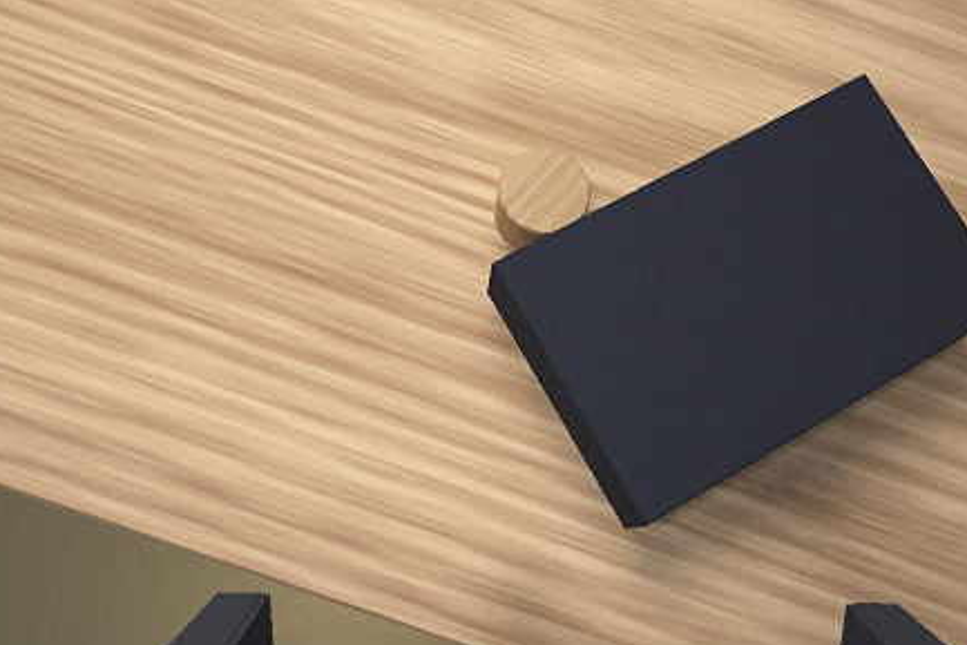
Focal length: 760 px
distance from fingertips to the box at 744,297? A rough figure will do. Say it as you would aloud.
Two hundred twenty-two millimetres

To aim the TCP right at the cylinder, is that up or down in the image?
Up

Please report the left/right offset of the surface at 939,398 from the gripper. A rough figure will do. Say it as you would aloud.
Right by one hundred ninety-four millimetres

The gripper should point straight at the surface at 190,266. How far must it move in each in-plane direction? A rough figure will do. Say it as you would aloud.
Left by one hundred forty-eight millimetres and up by fifty-four millimetres

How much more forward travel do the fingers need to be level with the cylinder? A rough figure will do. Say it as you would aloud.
Two hundred twenty millimetres

